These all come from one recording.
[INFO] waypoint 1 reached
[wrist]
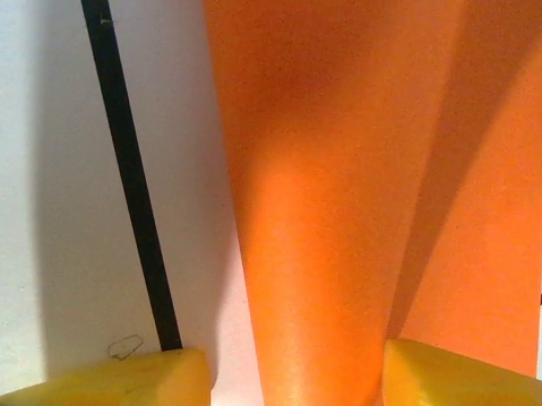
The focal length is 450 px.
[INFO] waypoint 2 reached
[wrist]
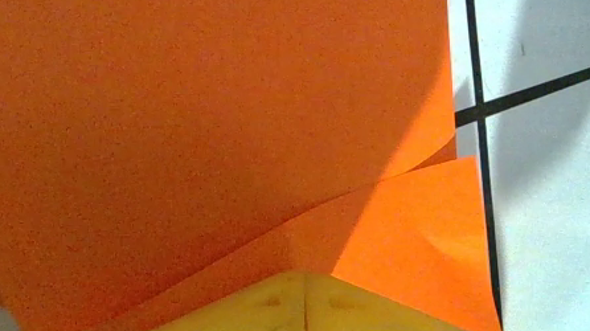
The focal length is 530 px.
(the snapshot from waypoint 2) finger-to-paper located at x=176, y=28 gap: 5.2 centimeters
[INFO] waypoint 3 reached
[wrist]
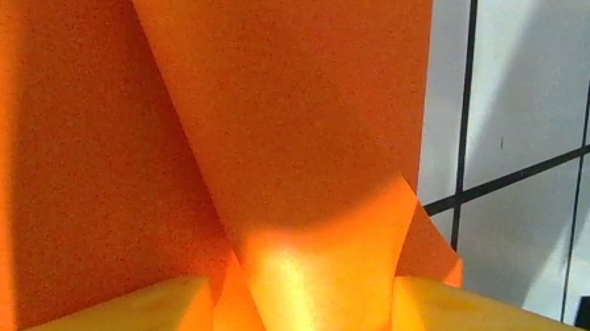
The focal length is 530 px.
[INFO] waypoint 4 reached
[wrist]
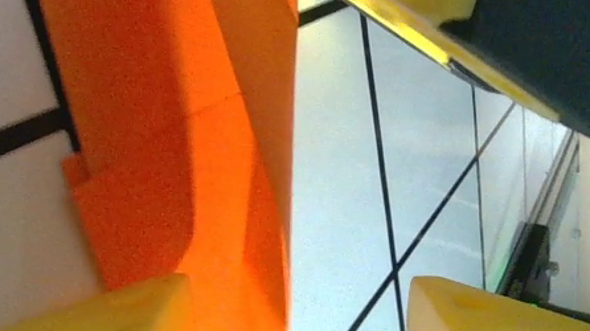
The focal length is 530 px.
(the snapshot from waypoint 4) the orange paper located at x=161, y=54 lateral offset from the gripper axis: 2.6 centimeters left
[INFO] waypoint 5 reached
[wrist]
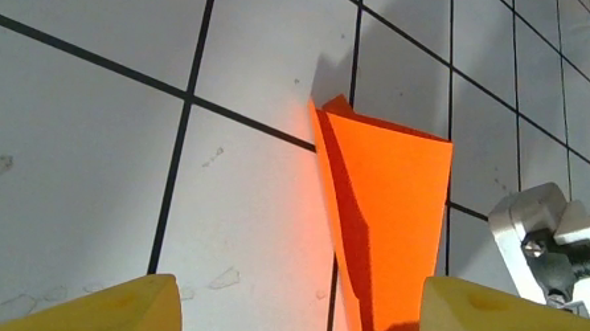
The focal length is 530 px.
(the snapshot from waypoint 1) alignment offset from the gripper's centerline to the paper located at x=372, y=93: 1.6 centimeters right; 5.2 centimeters up
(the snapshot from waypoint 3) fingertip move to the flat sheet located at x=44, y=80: 3.6 centimeters left; 4.4 centimeters up; 0.3 centimeters back
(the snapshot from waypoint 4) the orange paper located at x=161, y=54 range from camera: 9.7 centimeters
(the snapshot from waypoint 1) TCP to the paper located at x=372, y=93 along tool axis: 1.8 centimeters
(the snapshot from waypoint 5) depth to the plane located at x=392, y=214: 27.5 centimeters
